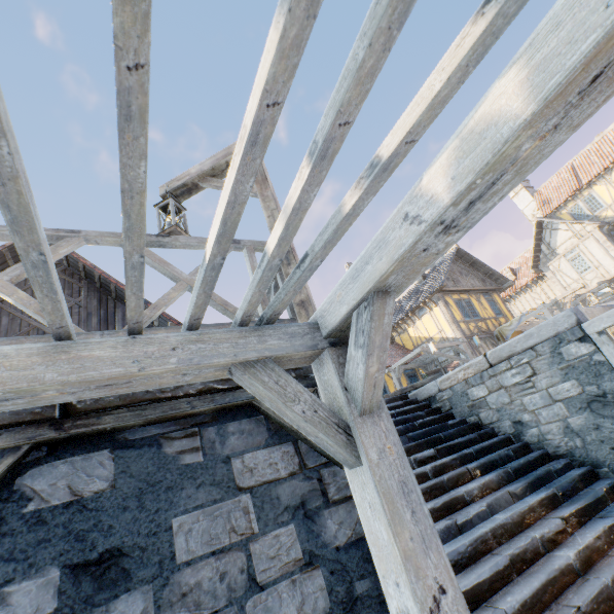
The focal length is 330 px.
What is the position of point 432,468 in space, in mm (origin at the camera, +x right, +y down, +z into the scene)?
(1940, 2494, 5076)

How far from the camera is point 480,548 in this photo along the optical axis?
3617 millimetres

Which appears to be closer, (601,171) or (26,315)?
(26,315)

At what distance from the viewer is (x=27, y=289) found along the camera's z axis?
25.6ft

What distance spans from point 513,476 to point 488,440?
115 cm

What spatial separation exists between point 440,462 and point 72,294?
887cm

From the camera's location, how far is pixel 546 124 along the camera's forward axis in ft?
3.33

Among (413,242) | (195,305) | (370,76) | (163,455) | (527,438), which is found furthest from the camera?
(527,438)

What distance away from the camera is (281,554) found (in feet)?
6.55

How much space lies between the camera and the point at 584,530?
3.87 metres

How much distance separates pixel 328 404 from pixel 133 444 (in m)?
1.29

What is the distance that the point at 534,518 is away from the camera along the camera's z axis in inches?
161

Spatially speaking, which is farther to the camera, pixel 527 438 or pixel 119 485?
pixel 527 438

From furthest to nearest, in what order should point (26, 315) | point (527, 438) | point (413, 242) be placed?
point (26, 315), point (527, 438), point (413, 242)

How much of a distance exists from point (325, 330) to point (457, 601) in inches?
56.6

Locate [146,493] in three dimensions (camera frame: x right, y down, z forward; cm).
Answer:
(-96, 112, 198)

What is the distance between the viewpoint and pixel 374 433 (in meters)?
1.82

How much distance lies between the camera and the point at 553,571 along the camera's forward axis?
3.26m

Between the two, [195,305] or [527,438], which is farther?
[527,438]

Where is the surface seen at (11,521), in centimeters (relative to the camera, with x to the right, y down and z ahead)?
(-152, 111, 171)

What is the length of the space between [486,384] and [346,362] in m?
5.65

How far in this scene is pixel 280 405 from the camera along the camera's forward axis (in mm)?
1795

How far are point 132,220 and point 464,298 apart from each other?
21.2 m
